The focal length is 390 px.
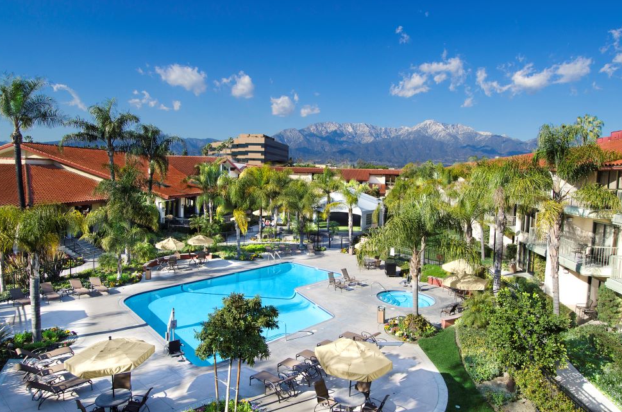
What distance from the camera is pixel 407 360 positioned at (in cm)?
1338

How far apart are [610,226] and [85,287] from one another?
25576mm

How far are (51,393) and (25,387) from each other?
100cm

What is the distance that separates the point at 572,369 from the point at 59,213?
701 inches

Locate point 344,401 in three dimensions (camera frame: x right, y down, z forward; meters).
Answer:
(0.93, 5.51, 10.85)

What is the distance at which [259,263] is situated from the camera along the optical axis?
27.3 meters

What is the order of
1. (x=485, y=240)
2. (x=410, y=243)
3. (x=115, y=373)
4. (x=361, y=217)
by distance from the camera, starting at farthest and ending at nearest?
(x=361, y=217), (x=485, y=240), (x=410, y=243), (x=115, y=373)

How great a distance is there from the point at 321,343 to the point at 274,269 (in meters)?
13.5

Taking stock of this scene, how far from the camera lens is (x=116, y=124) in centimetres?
2782

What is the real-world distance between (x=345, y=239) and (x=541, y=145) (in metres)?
22.0

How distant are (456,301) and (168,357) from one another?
13.9 meters

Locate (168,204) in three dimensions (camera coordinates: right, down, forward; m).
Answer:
(-14.09, -0.15, 38.29)

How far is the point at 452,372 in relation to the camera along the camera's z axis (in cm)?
1246

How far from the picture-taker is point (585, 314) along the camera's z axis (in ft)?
57.6

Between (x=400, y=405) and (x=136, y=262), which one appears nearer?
(x=400, y=405)

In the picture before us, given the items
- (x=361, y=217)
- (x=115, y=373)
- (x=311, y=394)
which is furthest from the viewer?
(x=361, y=217)

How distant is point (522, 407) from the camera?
10.6m

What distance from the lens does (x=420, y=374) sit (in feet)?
40.7

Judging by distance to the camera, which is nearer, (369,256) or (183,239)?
(369,256)

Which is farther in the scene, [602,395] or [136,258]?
[136,258]

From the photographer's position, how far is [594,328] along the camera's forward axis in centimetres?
1438

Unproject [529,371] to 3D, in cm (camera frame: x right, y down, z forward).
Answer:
(572, 433, 1006)

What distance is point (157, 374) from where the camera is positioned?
12202 mm
